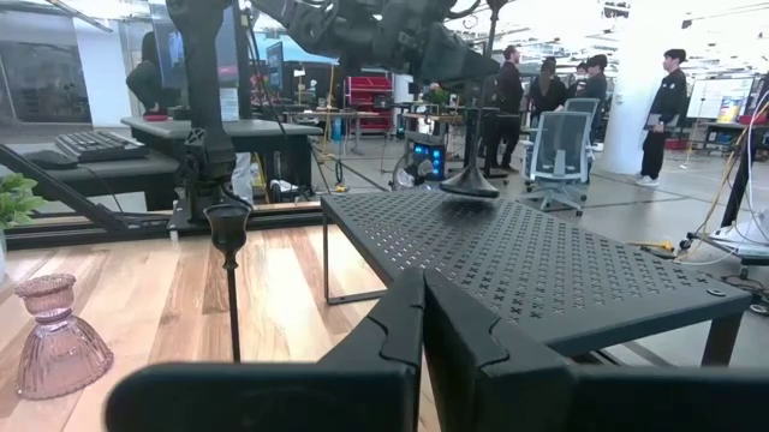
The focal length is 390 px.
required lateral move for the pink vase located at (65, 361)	left
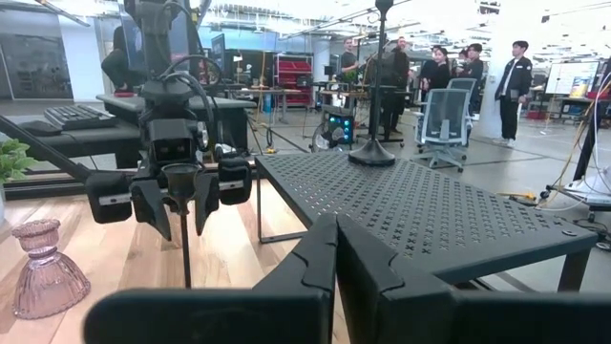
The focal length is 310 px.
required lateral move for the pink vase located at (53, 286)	left
